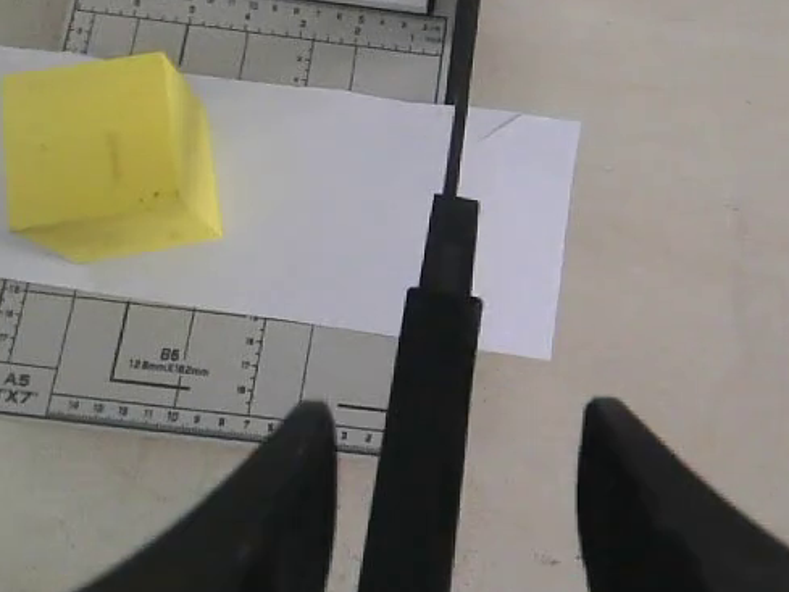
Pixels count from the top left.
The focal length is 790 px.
- Are the gripper and the paper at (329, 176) aligned to within 3 centimetres? (Y/N)
- N
